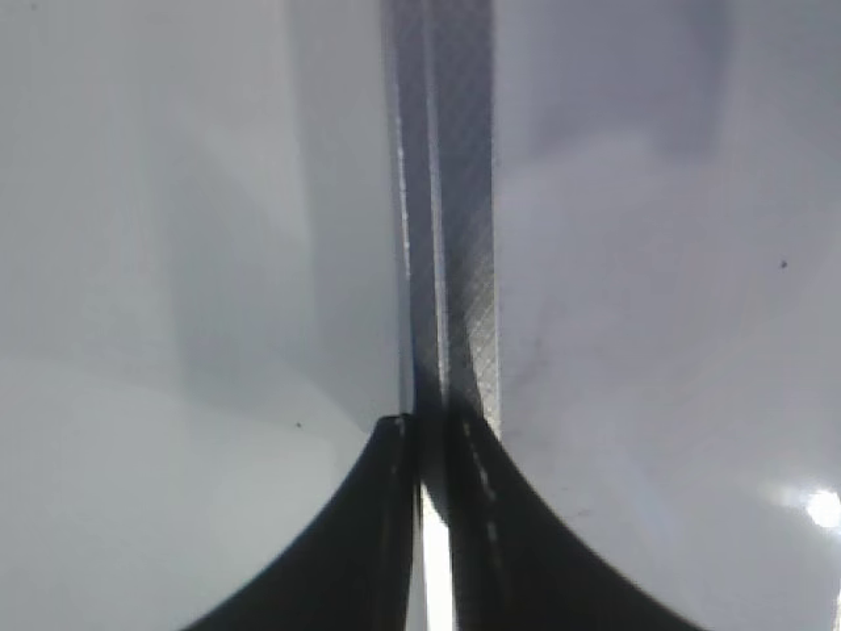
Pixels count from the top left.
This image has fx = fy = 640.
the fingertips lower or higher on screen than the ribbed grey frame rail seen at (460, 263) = Lower.
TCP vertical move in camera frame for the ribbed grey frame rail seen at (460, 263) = Up.
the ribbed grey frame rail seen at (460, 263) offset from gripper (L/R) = 0.5 cm to the right.
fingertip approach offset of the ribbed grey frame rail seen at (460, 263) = 1.3 cm.
